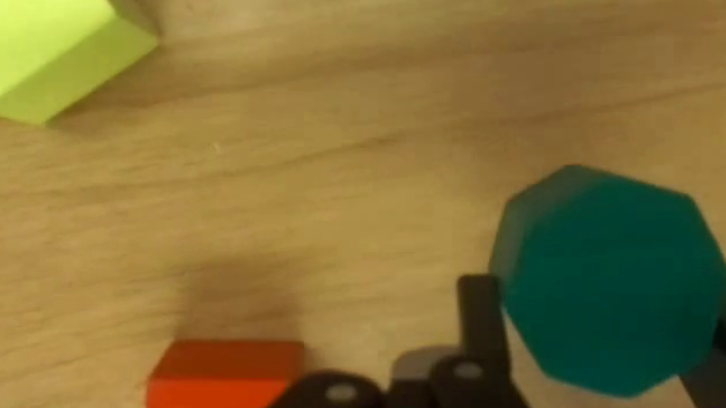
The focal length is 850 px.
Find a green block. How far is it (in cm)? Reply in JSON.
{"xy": [617, 281], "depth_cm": 14.4}
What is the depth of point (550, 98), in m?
0.206
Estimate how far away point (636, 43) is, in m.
0.205
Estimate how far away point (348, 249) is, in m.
0.208
